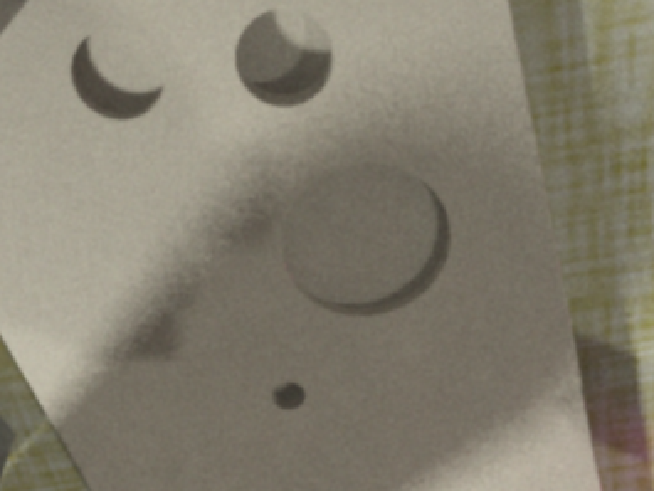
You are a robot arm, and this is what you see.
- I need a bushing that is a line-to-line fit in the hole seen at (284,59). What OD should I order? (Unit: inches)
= 0.7
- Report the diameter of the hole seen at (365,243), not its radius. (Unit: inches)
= 1.3
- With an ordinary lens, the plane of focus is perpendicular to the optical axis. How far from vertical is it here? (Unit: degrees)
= 62
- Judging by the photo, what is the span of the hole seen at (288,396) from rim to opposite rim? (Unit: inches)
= 0.3
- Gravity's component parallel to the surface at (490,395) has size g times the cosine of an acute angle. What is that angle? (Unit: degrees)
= 90
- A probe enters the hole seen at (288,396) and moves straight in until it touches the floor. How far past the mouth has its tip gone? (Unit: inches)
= 0.2
